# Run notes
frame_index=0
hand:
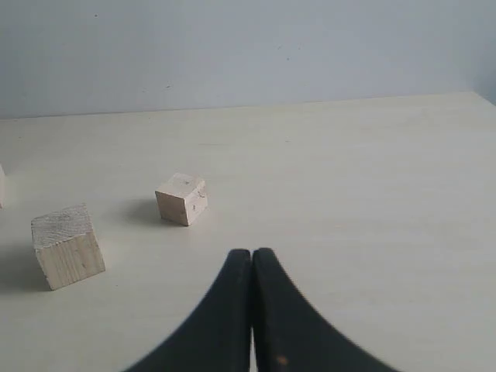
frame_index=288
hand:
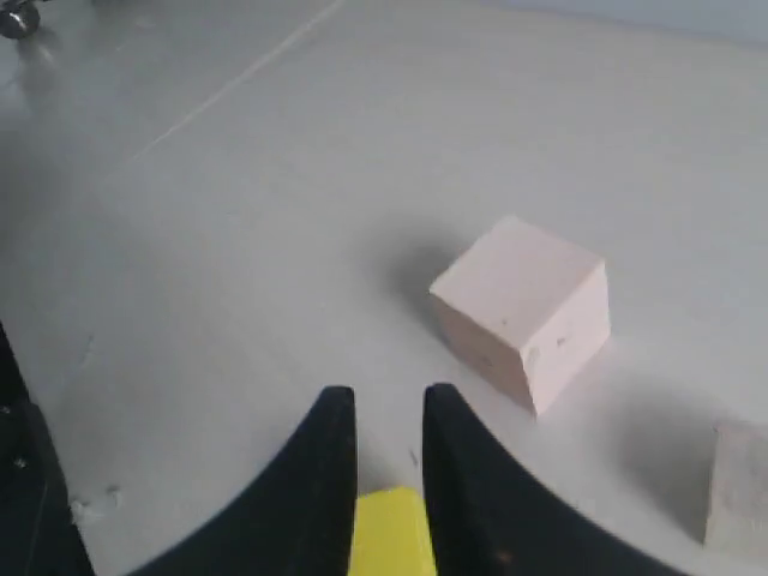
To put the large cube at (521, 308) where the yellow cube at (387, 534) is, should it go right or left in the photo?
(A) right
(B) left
B
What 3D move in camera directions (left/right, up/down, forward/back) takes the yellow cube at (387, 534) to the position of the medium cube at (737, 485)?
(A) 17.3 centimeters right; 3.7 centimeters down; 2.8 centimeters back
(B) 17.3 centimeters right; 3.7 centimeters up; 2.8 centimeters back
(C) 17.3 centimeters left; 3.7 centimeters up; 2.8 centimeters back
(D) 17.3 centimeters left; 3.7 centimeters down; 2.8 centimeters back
B
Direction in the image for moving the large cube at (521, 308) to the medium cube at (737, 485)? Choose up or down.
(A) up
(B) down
B
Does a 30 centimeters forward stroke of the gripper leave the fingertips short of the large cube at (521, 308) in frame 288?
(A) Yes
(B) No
B
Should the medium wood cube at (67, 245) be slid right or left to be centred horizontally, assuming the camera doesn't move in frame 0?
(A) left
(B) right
B
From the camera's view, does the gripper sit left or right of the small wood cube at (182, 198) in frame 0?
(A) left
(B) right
B
